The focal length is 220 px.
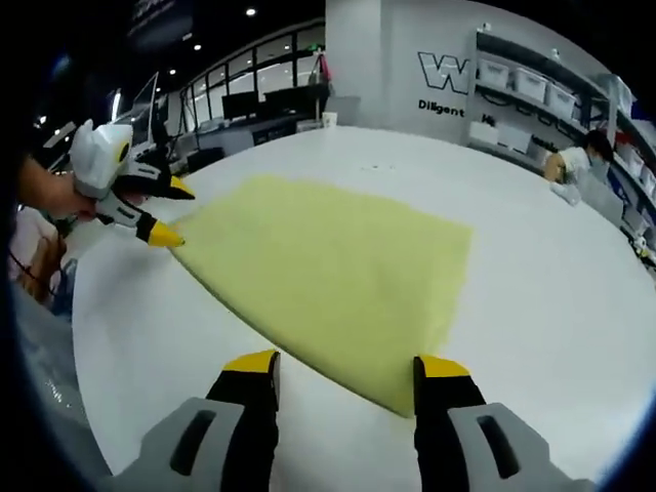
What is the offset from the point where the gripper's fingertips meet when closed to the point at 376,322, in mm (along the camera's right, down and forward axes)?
(14, -9, 20)

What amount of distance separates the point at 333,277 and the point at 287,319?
0.053 meters

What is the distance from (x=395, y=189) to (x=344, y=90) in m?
2.376

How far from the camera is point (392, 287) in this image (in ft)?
0.561

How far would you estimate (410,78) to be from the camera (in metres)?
1.716

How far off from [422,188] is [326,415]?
341 millimetres

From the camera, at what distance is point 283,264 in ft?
0.635

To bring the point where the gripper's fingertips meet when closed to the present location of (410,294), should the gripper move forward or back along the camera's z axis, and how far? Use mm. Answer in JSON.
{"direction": "forward", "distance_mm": 37}

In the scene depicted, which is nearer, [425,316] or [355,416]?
[355,416]

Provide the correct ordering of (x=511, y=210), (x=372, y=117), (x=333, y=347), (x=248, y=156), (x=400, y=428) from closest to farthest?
1. (x=400, y=428)
2. (x=333, y=347)
3. (x=511, y=210)
4. (x=248, y=156)
5. (x=372, y=117)

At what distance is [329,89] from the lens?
1.976 meters

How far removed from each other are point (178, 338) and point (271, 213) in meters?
0.186

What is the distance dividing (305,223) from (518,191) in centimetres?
50.3

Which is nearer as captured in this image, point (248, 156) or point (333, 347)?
point (333, 347)

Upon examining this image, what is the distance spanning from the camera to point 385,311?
0.154 metres

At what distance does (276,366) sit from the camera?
9.8 centimetres

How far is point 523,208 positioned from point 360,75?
2.380 meters

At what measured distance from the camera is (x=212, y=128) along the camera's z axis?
197.4cm

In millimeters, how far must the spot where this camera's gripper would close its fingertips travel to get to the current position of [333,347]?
17

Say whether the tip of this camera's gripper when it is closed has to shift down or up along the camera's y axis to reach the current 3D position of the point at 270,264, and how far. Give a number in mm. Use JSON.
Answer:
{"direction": "up", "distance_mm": 47}

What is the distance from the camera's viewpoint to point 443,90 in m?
1.643

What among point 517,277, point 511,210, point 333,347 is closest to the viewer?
point 333,347

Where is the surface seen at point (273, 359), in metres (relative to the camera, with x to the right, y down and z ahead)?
(-0.034, 0.052, 0.097)

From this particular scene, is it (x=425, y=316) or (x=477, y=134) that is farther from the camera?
(x=477, y=134)

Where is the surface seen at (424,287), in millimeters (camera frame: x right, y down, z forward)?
(70, 26, 169)

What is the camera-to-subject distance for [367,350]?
0.131 m

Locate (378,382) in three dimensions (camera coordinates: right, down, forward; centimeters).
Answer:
(2.3, 7.7, 11.4)
